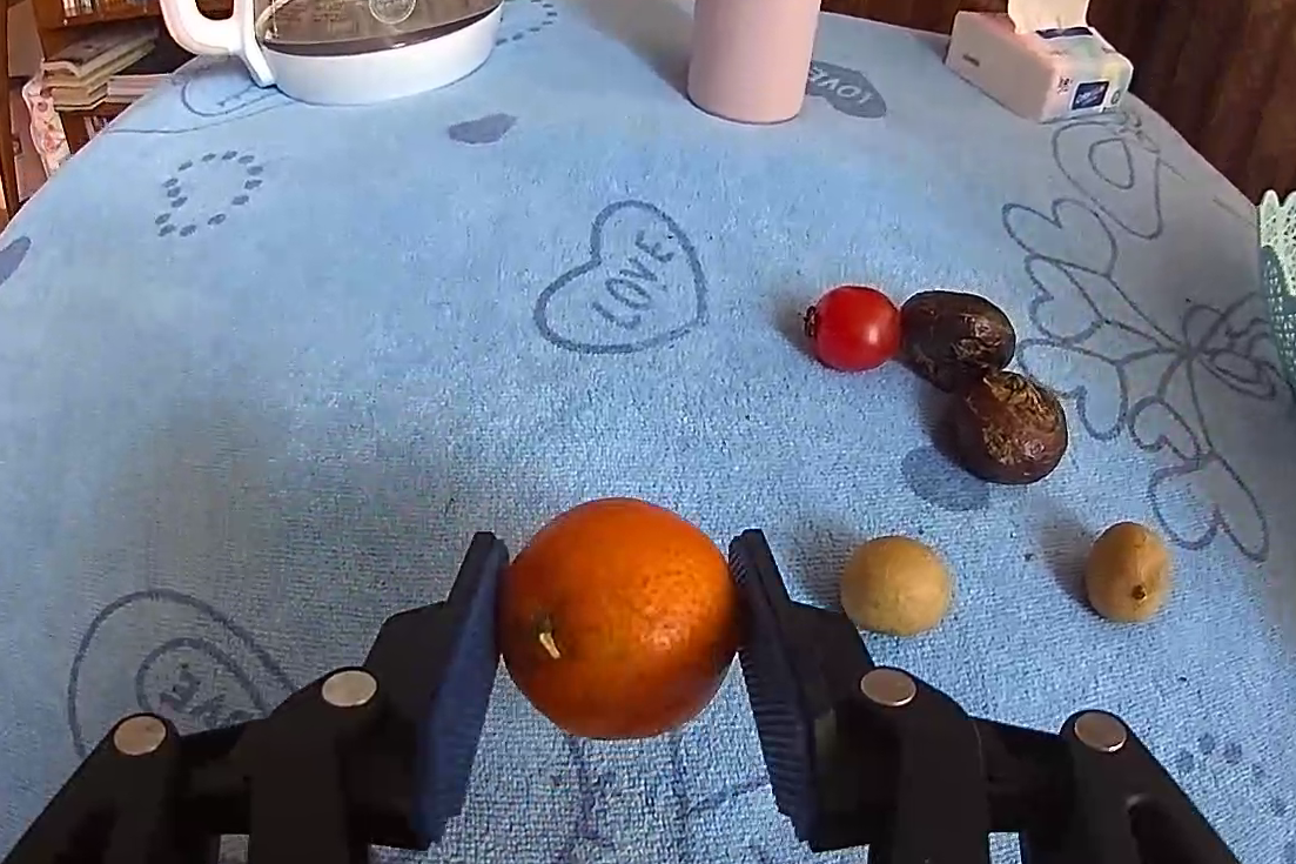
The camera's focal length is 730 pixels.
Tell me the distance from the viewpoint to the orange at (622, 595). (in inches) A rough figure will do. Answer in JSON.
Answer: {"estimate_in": 4}
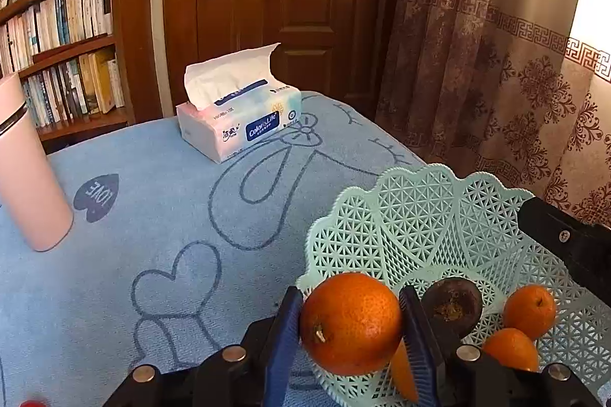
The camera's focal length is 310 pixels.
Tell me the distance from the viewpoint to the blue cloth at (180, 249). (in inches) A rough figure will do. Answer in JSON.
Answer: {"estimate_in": 9}
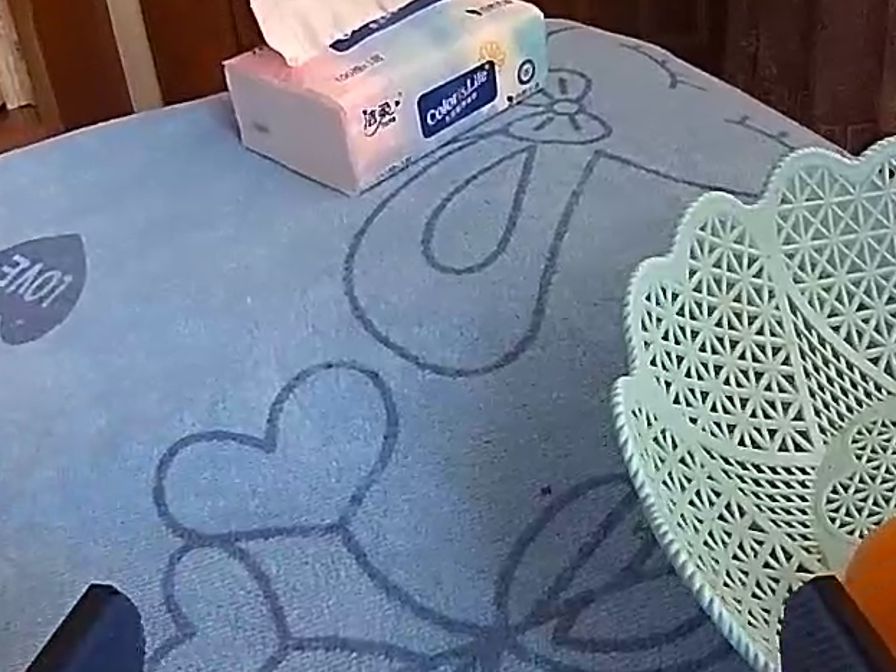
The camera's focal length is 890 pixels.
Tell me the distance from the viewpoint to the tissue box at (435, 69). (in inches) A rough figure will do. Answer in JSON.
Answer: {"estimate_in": 15}
